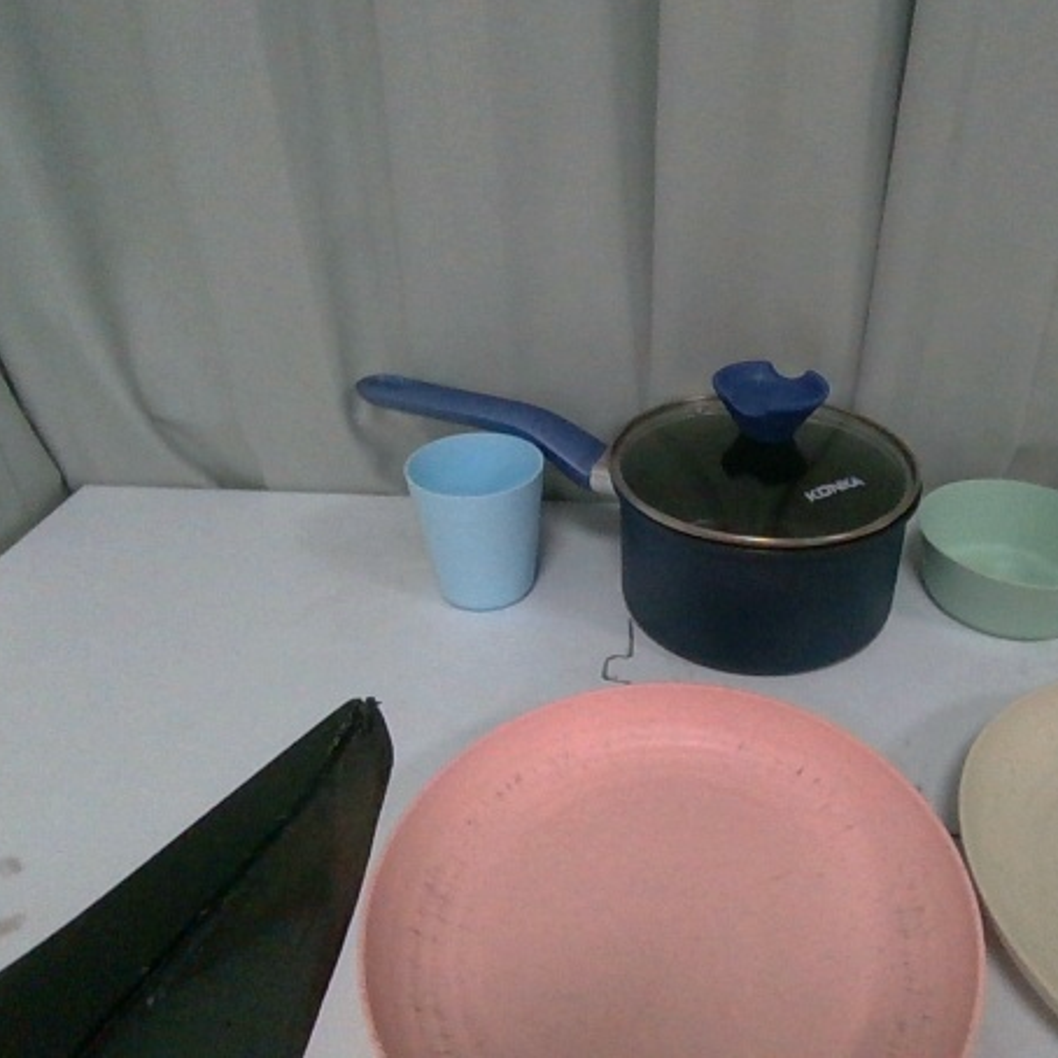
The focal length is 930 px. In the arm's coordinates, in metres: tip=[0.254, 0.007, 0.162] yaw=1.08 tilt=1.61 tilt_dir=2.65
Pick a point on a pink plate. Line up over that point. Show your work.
Pink plate: at (669, 882)
Going straight down, the gripper lands: below the image
Offset right in the image ≈ 0.004 m
Offset up in the image ≈ 0.187 m
Image right, in the arm's axes = (cos(yaw), sin(yaw)) = (cos(1.08), sin(1.08)) = (0.471, 0.882)
Image up, in the arm's axes = (-sin(yaw), cos(yaw)) = (-0.882, 0.471)
Move = offset right × image right + offset up × image up = 0.004 × (0.471, 0.882) + 0.187 × (-0.882, 0.471) = (-0.163, 0.092) m
Target = tip + move = (0.254, 0.007) + (-0.163, 0.092) = (0.091, 0.099) m
Length of the move = √((-0.163)² + 0.092²) = 0.187 m
Lined up before moving (within 0.02 m)? 0.187 ≥ 0.02, so no
